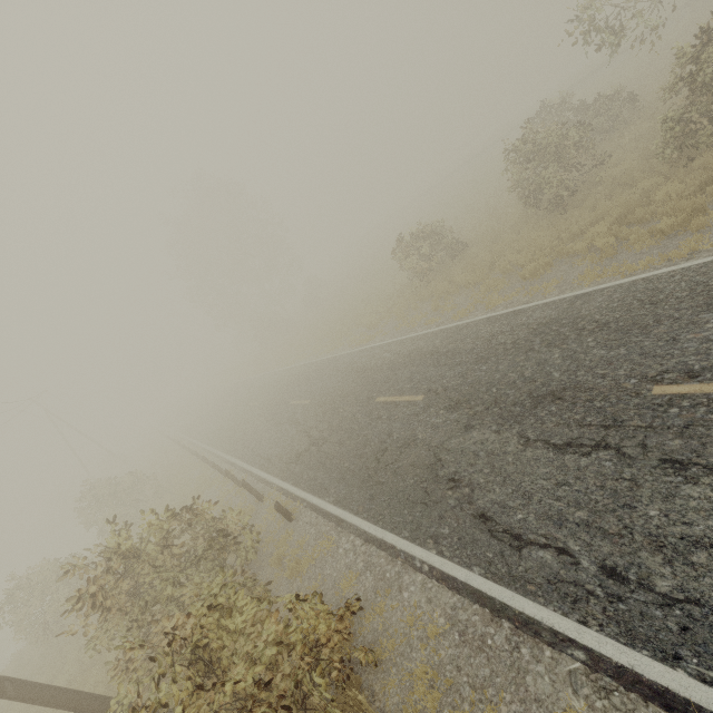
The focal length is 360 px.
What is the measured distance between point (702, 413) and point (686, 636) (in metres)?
2.77

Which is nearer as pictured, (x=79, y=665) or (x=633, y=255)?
(x=633, y=255)

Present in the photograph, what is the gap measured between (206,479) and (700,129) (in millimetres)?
22261

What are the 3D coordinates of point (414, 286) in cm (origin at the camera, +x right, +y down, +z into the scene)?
(293, -349, 1786)

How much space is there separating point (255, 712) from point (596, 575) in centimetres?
423

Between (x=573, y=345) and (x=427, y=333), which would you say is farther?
(x=427, y=333)

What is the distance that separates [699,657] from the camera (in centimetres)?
333

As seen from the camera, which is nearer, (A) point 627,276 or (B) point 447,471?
(B) point 447,471

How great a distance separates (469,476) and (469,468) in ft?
0.58

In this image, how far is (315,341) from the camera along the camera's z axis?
26688mm

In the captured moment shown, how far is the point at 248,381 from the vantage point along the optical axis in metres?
31.6

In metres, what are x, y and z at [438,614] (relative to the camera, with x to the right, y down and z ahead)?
(1.24, 3.91, 5.40)

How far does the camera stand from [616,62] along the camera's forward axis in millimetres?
29422

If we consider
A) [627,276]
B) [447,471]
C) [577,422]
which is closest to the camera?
[577,422]

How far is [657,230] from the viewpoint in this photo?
869cm

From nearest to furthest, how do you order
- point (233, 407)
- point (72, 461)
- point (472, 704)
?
point (472, 704), point (233, 407), point (72, 461)

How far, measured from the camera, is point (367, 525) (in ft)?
25.2

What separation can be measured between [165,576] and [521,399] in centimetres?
762

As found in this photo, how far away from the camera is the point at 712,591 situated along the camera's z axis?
140 inches

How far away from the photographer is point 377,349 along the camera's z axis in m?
15.7
